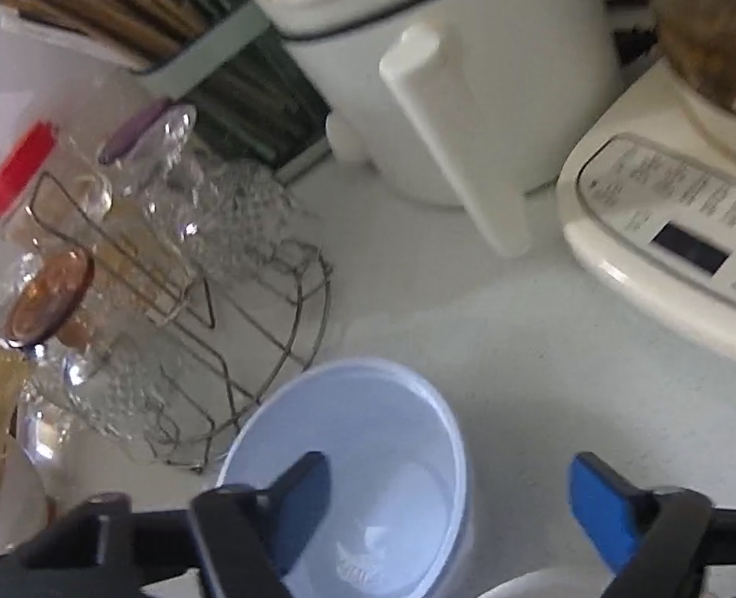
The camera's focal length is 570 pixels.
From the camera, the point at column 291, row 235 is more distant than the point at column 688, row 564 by 0.328 m.
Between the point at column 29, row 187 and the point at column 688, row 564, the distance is 0.463 m.
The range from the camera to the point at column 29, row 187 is 0.387 m.
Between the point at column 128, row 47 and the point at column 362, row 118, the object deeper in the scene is the point at column 128, row 47.
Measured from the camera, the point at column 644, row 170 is 0.226 m away.
